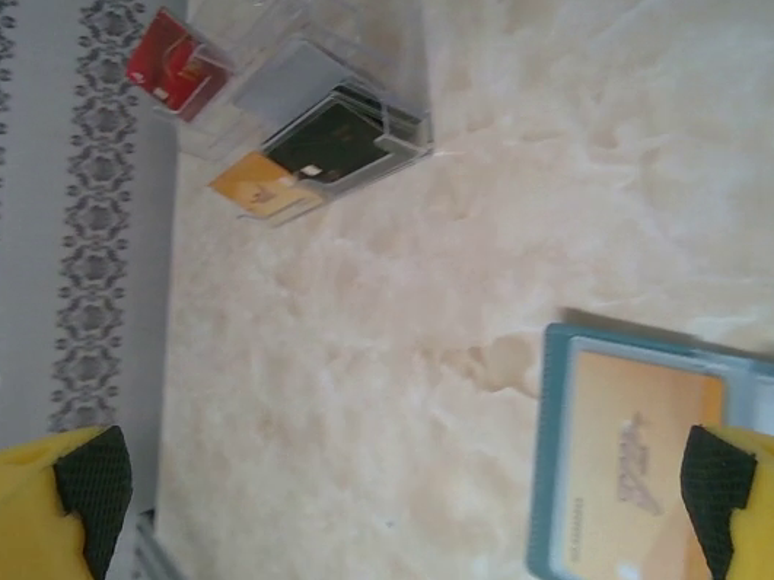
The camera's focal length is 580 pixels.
Direction check: does moving the red card at (171, 66) to the tan-orange credit card at (645, 459) mean going left or right in the image? right
In the picture, would the red card at (171, 66) be moved right or left to get to the black card at (324, 139)? right
When the tan-orange credit card at (645, 459) is moved to the red card at (171, 66), is the motion up or down in the image? up
Using the red card at (171, 66) as the baseline, is the tan-orange credit card at (645, 459) farther from the camera or closer to it? closer
